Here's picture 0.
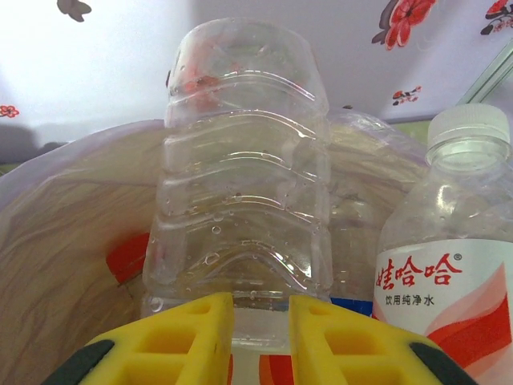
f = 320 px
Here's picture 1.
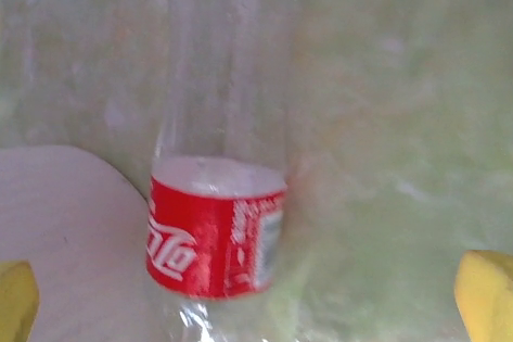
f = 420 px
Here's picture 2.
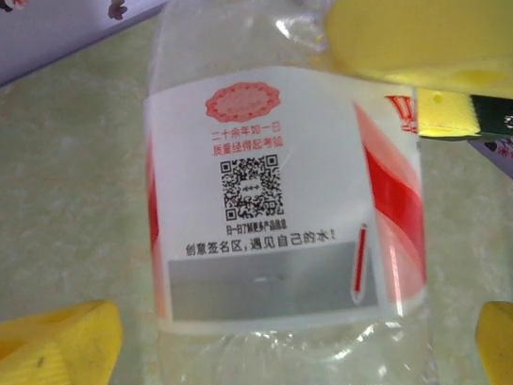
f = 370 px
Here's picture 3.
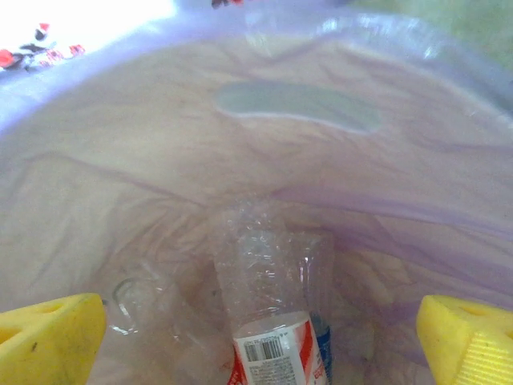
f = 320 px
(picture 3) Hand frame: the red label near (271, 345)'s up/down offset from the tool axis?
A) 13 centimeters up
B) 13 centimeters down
B) 13 centimeters down

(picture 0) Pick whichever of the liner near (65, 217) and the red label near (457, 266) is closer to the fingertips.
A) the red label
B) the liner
A) the red label

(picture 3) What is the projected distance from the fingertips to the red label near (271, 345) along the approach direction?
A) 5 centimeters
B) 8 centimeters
B) 8 centimeters

